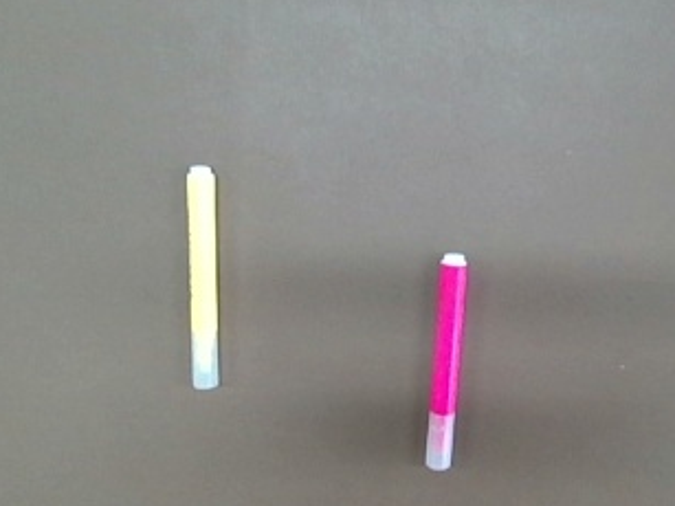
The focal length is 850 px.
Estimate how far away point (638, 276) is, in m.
0.508
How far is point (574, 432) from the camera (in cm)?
52.8
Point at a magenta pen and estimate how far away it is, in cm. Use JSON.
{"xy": [447, 355], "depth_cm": 51.0}
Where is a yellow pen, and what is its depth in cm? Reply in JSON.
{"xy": [203, 273], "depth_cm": 50.6}
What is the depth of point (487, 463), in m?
0.533
